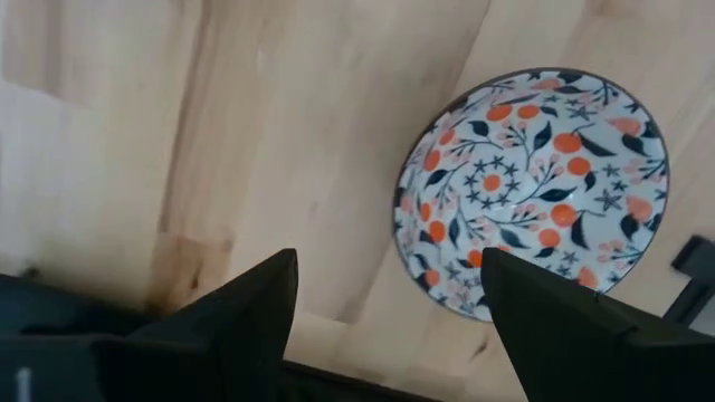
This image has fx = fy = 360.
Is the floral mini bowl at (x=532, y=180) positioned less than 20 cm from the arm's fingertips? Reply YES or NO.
YES.
